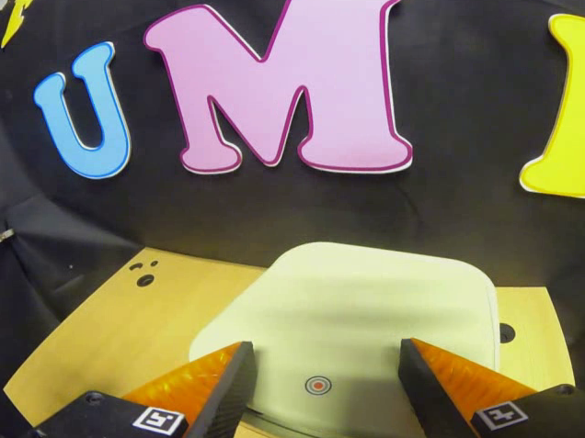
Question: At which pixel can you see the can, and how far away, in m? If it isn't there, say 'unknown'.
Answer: unknown

